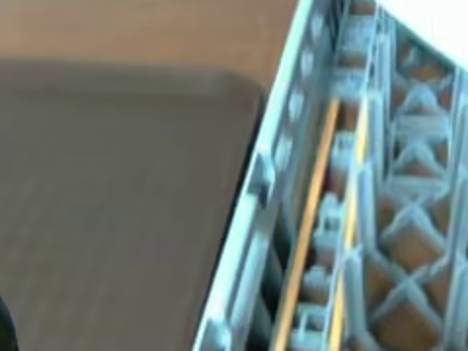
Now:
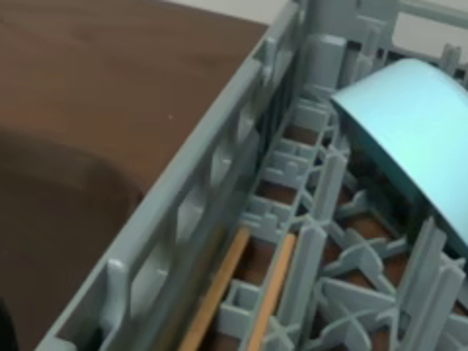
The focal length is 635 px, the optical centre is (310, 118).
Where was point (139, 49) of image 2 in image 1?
out of view
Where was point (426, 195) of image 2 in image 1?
[448, 55]
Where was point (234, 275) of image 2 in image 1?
[336, 128]
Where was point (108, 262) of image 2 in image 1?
[259, 149]
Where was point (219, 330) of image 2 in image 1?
[332, 168]
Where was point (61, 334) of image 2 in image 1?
[248, 191]
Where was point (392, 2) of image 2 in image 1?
out of view
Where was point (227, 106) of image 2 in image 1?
[301, 24]
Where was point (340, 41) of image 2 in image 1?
out of view
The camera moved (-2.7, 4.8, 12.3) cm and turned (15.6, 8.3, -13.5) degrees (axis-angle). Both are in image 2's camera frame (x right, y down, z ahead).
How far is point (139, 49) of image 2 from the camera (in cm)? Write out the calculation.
Same point in image 1: out of view, so can't triangulate
Estimated depth ≈ 52.7 cm
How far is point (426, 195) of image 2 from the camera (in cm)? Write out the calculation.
Same point in image 1: (448, 55)
Lens distortion: small
Without the rotation = (448, 55) rotated by (-15.6, -8.3, 13.5) degrees = (346, 251)
Shift in x = 346 - 426 = -80 px
Pixels from centre = 346 - 310 = 36 px
Depth = (focal length * move right - pixels from centre * move ahead) / shift = (635 * (-2.7) - 36 * 12.3) / (-80) = (-1714.5 - 442.8) / (-80) = -2157.3 / (-80) = 27.0 cm
